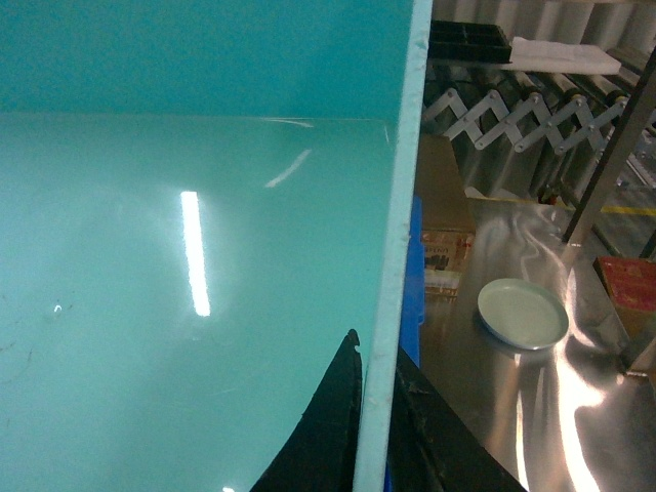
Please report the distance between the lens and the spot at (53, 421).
Approximately 163 mm
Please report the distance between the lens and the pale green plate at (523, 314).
Approximately 874 mm
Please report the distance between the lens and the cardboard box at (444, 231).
Approximately 823 mm
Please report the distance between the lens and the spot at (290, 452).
Approximately 65 mm
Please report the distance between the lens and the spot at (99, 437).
Approximately 159 mm
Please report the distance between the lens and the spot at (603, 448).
Approximately 646 mm
